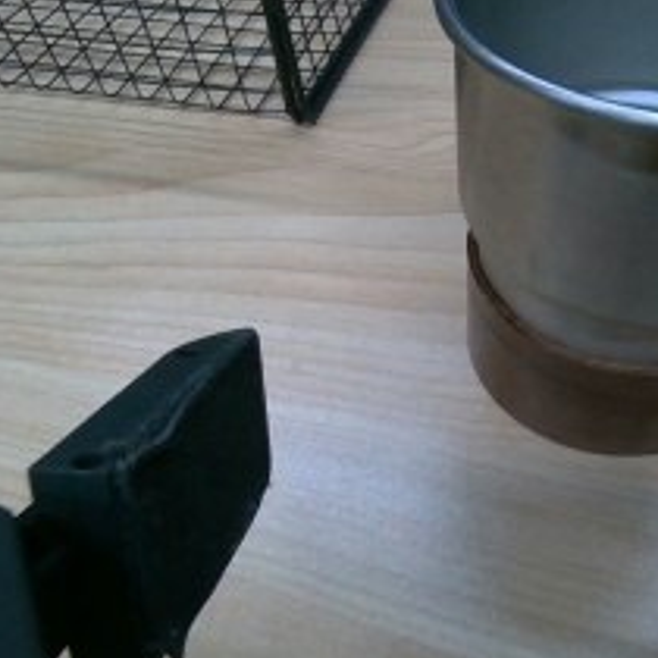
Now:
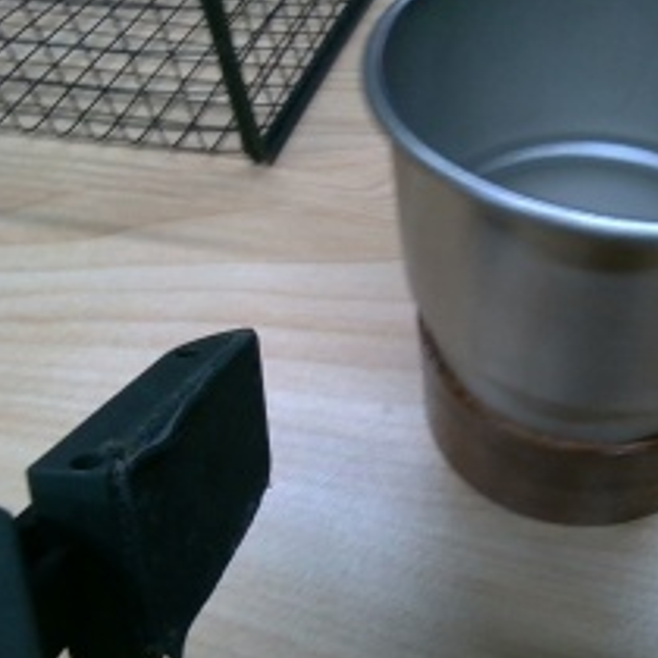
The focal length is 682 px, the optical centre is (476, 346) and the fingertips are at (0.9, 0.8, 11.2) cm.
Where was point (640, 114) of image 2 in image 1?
out of view
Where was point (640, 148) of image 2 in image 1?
out of view
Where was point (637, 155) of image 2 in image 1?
out of view
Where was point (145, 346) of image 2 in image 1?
[197, 289]
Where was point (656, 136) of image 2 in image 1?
out of view
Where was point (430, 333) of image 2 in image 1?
[481, 264]
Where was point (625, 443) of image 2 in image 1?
out of view
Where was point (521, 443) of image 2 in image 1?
[570, 365]
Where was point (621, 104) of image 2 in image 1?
out of view
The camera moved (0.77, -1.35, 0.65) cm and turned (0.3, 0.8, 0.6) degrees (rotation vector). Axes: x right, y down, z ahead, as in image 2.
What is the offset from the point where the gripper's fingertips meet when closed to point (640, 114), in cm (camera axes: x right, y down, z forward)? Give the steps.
Match in image 1: out of view, so can't triangulate
Depth ≈ 13.9 cm
Right of the camera = (x − centre x) × depth ÷ focal length = (640 − 476) × 13.9 ÷ 682 = 3.3 cm
Down from the camera = (y − centre y) × depth ÷ focal length = (114 − 346) × 13.9 ÷ 682 = -4.7 cm
From the fingertips = (right, down, depth) − fingertips = (3.3, -4.7, 13.9) − (0.9, 0.8, 11.2) = (2.4, -5.5, 2.7) cm
Between the fingers? no
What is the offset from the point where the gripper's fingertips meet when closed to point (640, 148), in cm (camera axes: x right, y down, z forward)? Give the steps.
Match in image 1: out of view, so can't triangulate
Depth ≈ 14.3 cm
Right of the camera = (x − centre x) × depth ÷ focal length = (640 − 476) × 14.3 ÷ 682 = 3.4 cm
Down from the camera = (y − centre y) × depth ÷ focal length = (148 − 346) × 14.3 ÷ 682 = -4.2 cm
From the fingertips = (right, down, depth) − fingertips = (3.4, -4.2, 14.3) − (0.9, 0.8, 11.2) = (2.5, -5.0, 3.1) cm
Between the fingers? no
